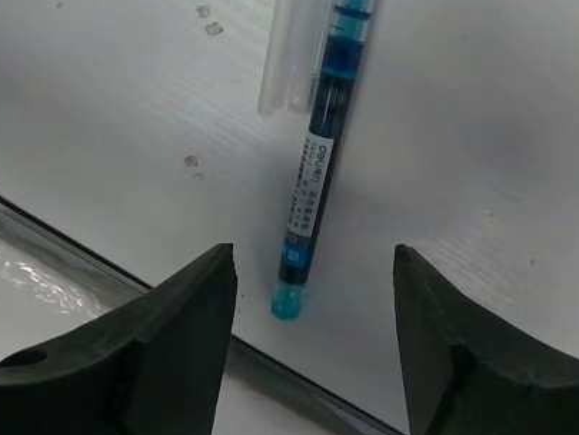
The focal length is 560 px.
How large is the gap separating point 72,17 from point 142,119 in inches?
1.28

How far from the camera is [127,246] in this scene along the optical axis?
0.18 m

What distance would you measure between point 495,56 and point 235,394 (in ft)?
0.44

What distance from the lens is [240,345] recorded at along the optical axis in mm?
191

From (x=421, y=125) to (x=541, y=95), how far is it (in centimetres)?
3.2

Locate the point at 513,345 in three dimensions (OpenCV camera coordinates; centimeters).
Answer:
(3.3, 1.9, 8.1)

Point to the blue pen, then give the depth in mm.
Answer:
(325,120), 147 mm

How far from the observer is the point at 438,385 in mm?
81

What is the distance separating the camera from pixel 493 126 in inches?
5.74

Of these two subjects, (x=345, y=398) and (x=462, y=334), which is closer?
(x=462, y=334)

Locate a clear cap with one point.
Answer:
(290,27)

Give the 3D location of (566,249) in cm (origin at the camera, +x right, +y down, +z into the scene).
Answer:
(8.0, 0.9, 15.6)

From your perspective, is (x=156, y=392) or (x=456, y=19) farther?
(x=456, y=19)

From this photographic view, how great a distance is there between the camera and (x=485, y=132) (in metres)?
0.15

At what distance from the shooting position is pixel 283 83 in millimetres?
151

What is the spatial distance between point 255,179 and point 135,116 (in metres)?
0.04

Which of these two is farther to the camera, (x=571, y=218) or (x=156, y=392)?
(x=571, y=218)

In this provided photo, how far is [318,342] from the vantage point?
184 mm

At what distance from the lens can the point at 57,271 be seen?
0.607 ft
